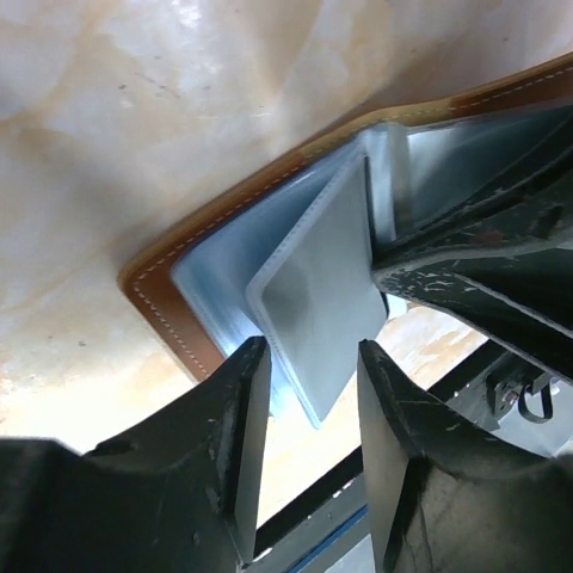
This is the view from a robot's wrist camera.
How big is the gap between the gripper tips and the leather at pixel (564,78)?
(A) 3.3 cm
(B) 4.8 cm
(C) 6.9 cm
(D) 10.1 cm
D
